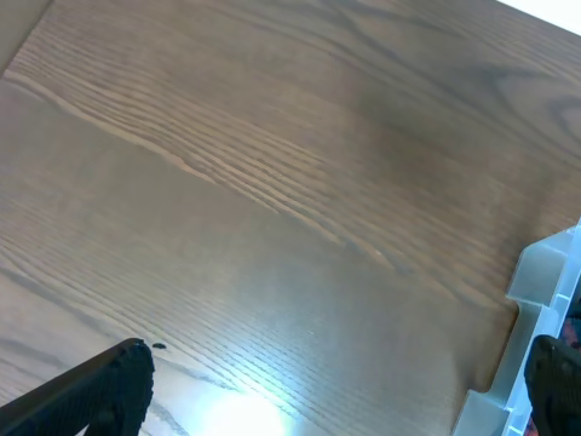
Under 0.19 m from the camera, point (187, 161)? no
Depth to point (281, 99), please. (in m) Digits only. 0.468
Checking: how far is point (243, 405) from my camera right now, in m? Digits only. 0.414
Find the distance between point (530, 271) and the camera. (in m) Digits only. 0.366
